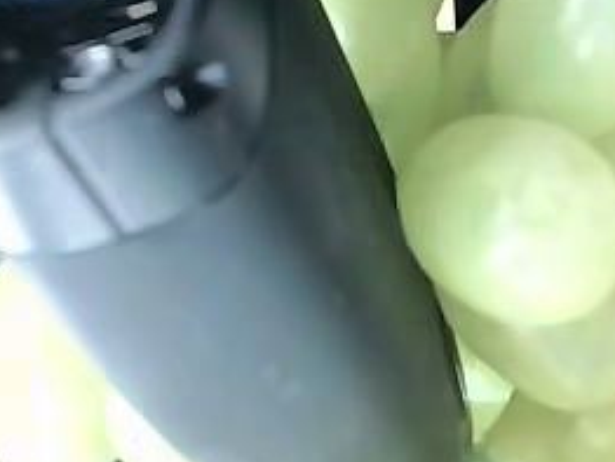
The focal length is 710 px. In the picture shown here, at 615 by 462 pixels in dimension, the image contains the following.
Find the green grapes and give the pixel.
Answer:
(571, 207)

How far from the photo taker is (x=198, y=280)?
65mm

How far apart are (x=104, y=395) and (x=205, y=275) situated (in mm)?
35

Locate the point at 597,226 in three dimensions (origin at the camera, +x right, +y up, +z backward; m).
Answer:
(0.030, 0.000, -0.070)

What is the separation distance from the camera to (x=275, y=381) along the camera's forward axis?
74mm

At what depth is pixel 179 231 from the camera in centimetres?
6.1

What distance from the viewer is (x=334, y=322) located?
73 millimetres

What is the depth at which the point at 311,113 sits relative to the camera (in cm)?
6.3

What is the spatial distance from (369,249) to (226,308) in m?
0.015

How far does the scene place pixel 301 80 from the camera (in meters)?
0.062

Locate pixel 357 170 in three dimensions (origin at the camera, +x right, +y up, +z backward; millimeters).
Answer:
(5, 6, -70)

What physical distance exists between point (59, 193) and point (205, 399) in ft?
0.089

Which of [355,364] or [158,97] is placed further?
[355,364]

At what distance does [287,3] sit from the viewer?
2.38 inches

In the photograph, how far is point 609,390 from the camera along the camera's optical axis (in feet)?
0.280
